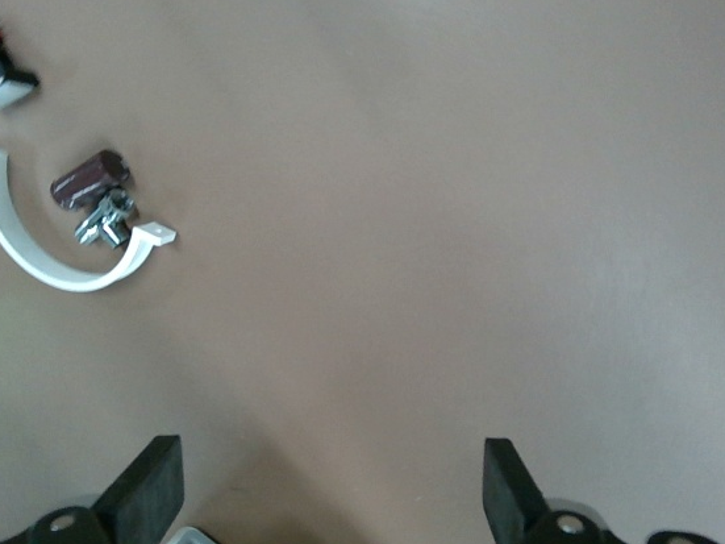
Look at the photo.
i need the depth for the point at (401,520)
48.7 centimetres

please estimate depth for the point at (530,352)
40.4 centimetres

Measure the point at (113,423) to the point at (634,5), straight line.
57.8 centimetres

